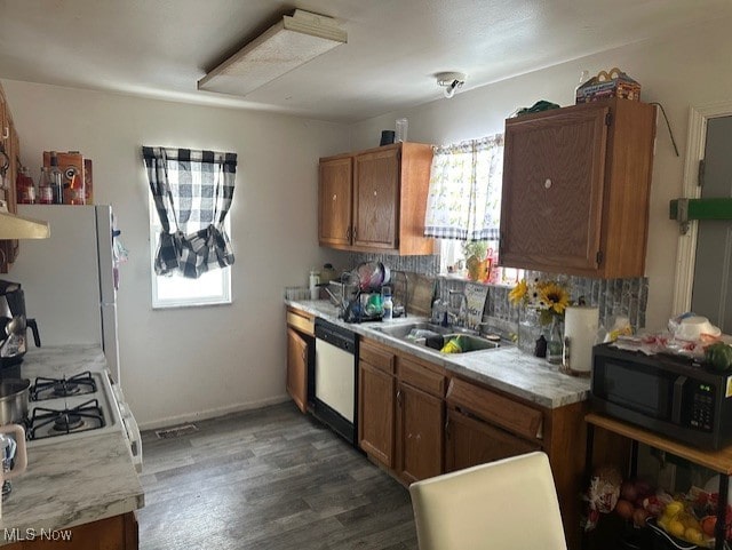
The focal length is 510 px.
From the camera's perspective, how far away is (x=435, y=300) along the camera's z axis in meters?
3.45

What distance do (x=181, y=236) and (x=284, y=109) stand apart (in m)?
1.21

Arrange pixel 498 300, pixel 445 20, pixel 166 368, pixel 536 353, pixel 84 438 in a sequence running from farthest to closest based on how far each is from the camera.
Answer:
pixel 166 368 > pixel 498 300 > pixel 536 353 > pixel 445 20 > pixel 84 438

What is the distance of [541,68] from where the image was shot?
8.77 feet

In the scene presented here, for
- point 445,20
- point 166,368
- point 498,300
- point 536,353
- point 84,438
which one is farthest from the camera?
point 166,368

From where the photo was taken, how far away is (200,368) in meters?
3.95

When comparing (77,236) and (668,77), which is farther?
(77,236)

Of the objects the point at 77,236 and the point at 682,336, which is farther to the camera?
the point at 77,236

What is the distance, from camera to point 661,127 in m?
2.19

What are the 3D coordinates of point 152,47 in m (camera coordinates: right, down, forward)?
(-1.02, -1.09, 2.43)

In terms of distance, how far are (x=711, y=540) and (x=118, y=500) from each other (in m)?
1.94

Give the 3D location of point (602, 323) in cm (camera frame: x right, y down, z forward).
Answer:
(111, 23, 241)

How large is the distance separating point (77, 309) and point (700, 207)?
9.85ft

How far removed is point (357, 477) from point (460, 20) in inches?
98.5

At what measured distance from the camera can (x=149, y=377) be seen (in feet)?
12.3

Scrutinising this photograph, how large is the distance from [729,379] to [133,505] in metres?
1.78

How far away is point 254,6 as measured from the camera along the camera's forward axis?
192 centimetres

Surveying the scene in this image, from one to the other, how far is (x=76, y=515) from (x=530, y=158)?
217cm

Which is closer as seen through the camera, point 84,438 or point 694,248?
point 84,438

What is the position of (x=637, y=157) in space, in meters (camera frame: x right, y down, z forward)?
(1.14, -0.50, 2.15)

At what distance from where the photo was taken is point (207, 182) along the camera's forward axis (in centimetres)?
378

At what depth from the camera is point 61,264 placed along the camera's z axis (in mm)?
2680

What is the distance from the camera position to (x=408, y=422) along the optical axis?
2.81 m
